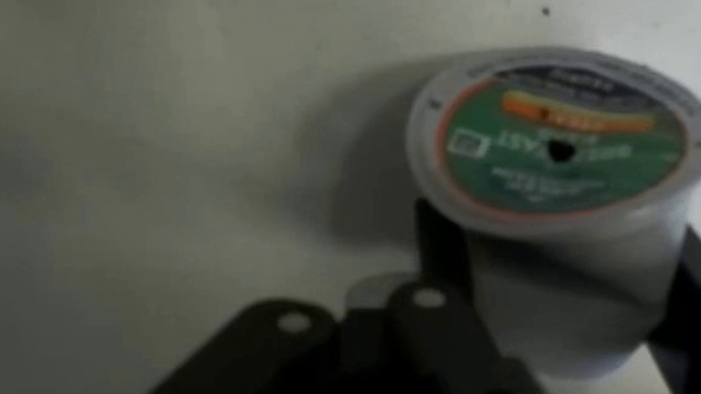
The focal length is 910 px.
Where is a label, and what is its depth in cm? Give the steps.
Pixel: (560, 140)
Opposite edges: (438, 139), (686, 139)
Size in the image = 686 - 438 = 248 px
Real size ≈ 4.0 cm
Depth = focal length × real size / size in the image = 910 × 4.0 / 248 = 14.7 cm
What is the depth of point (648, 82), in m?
0.157
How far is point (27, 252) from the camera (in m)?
0.179
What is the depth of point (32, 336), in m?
0.187
